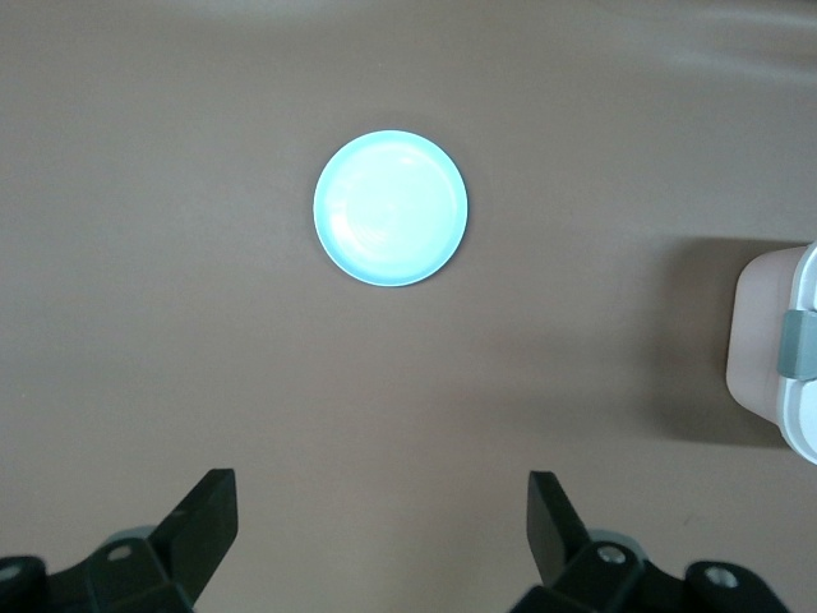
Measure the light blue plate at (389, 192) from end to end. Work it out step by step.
Physical size ≈ 18.4 cm
Edges: (390, 130), (390, 285)
Size in pixels = 285 − 130 = 155 px
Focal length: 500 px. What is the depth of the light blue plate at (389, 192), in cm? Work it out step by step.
Depth = focal length × physical size ÷ size in pixels = 500 × 18.4 ÷ 155 = 59.4 cm
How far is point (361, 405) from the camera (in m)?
0.632
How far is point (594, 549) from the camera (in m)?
0.109
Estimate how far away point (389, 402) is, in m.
0.631
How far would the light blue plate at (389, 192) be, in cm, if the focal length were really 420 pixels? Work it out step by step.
Depth = focal length × physical size ÷ size in pixels = 420 × 18.4 ÷ 155 = 49.9 cm
